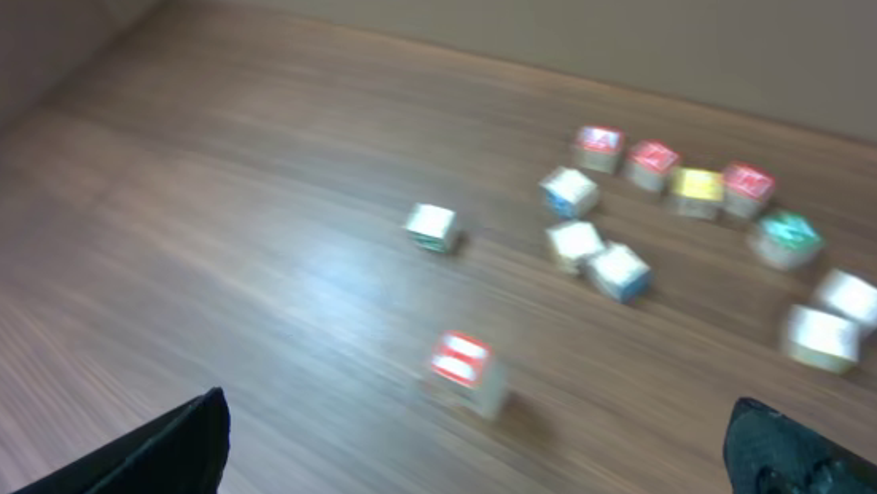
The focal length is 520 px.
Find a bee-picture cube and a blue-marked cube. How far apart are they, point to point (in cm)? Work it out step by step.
Bee-picture cube: pixel (569, 187), depth ≈ 46.7 cm
Blue-marked cube: pixel (618, 271), depth ≈ 41.6 cm
Difference in the image plane ≈ 7.9 cm
Depth difference = 46.7 − 41.6 = 5.1 cm
Distance = √(difference in the image plane² + depth difference²) = √(7.9² + 5.1²) = 9.4 cm
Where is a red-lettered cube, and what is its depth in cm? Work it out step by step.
Location: (600, 139)
Edges: (574, 143), (621, 152)
Size in pixels = √((621 − 574)² + (152 − 143)²) = 48 px
Real size ≈ 4.5 cm
Depth = focal length × real size ÷ size in pixels = 520 × 4.5 ÷ 48 = 48.8 cm
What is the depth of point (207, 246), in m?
0.542
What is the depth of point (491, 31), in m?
0.595
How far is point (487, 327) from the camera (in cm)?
44.3
